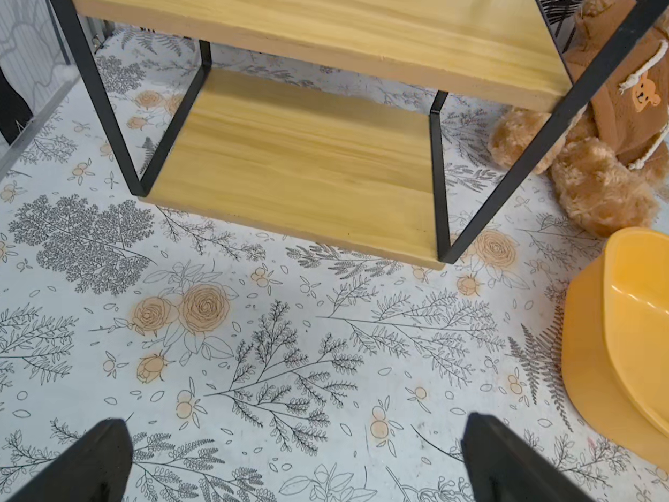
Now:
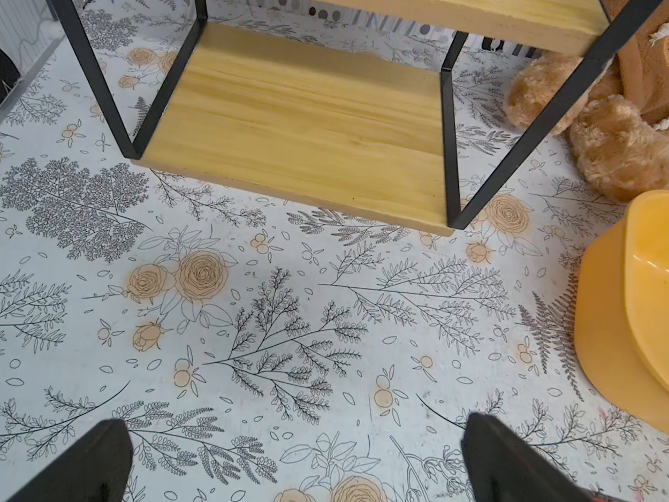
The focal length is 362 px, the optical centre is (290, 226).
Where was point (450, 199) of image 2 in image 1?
[440, 234]
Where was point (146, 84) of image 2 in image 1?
[153, 125]
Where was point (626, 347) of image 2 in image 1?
[609, 377]
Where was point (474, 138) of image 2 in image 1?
[462, 176]
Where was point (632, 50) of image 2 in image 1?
[604, 98]
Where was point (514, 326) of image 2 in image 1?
[504, 357]
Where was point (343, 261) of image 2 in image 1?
[339, 294]
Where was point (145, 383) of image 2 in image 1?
[148, 415]
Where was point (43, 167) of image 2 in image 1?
[54, 203]
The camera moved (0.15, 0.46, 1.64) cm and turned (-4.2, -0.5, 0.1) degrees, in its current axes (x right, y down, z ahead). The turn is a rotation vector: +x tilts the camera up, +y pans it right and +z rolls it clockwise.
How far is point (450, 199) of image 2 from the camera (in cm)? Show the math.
Match in image 1: (440, 234)
Lens distortion: small
Corrected for the turn = (440, 234) rotated by (4.2, 0.5, -0.1) degrees = (444, 207)
Shift in y = 207 - 199 = 8 px, too small to triangulate
Depth ≈ 32.2 cm
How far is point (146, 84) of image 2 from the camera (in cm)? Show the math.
Match in image 1: (153, 125)
Lens distortion: small, but non-square pixels can throw off triangulation
Depth ≈ 38.6 cm
